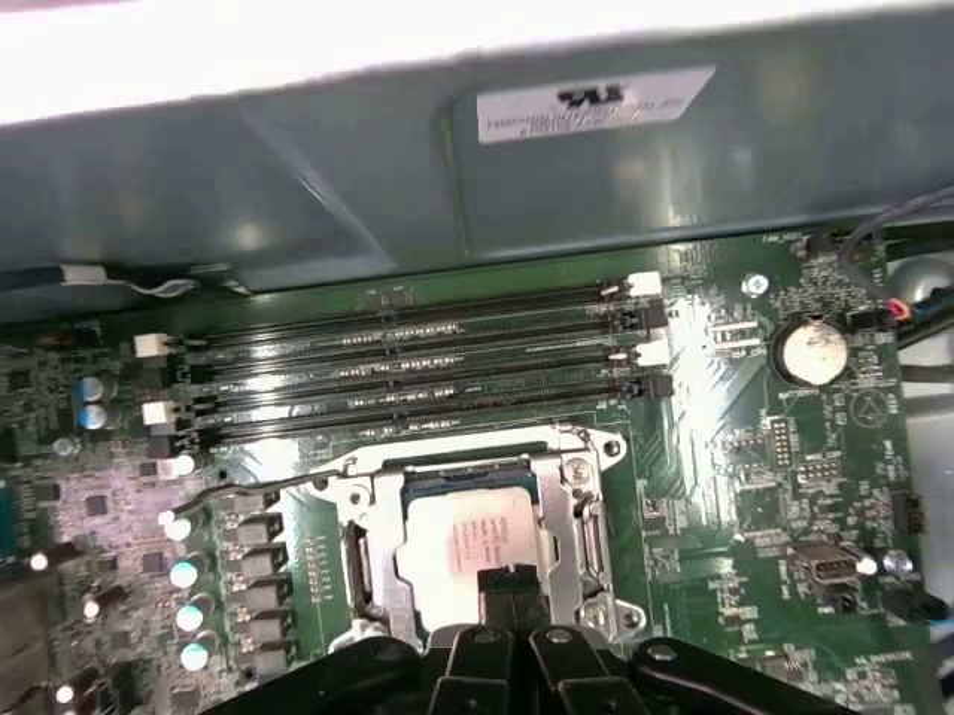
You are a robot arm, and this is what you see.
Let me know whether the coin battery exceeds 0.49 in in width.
Yes.

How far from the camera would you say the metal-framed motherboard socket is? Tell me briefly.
Somewhere near 7.3 in.

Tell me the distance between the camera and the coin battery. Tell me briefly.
It's 7.2 in away.

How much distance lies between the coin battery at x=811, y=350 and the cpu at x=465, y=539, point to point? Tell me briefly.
roughly 4.8 in

